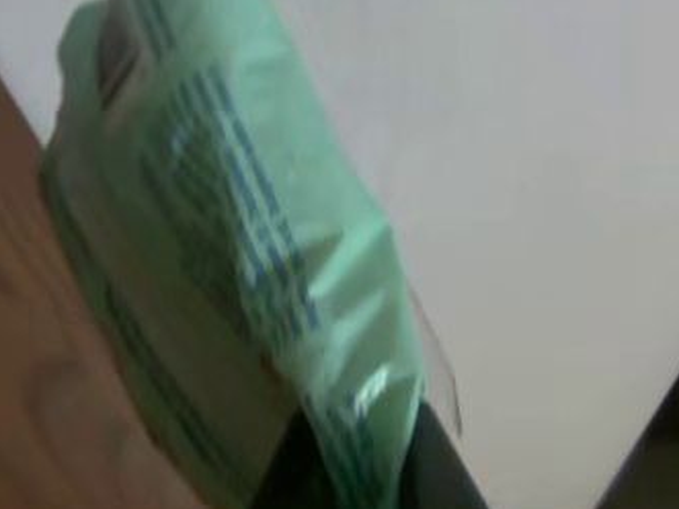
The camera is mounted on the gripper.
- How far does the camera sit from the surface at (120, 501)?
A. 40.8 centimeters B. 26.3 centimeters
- A
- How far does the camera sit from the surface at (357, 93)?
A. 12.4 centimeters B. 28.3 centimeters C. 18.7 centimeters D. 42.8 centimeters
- B
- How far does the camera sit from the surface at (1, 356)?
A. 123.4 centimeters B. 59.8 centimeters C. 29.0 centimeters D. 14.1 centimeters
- C
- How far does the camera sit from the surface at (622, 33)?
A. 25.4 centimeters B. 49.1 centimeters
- A
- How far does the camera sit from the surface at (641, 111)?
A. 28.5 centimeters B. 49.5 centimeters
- A
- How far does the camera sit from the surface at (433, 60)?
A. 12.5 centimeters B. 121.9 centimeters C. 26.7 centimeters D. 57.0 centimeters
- C
